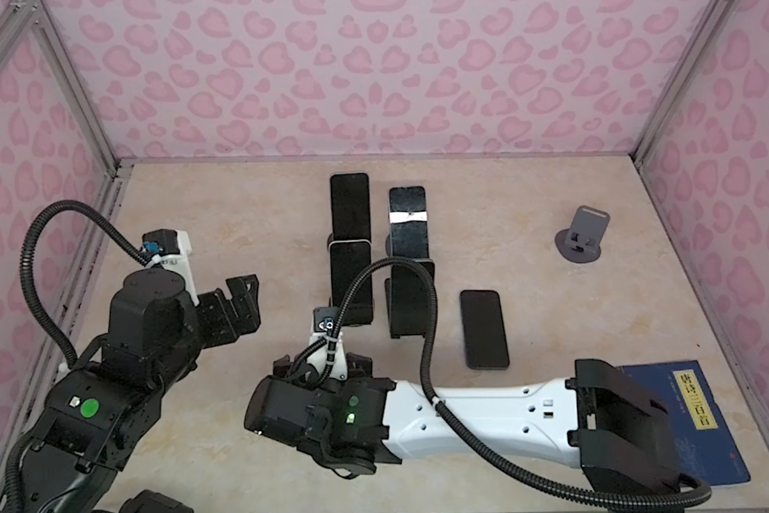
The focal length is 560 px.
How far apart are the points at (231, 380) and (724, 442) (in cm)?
76.0
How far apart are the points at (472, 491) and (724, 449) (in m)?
0.38
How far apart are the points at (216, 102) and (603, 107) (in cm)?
81.2
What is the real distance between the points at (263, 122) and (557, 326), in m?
0.71
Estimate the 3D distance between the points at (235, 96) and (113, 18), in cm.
26.2
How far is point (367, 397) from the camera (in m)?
0.56
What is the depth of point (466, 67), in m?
1.09
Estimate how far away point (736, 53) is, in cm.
98.2
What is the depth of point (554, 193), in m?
1.18
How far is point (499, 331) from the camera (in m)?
0.95
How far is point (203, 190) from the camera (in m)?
1.19
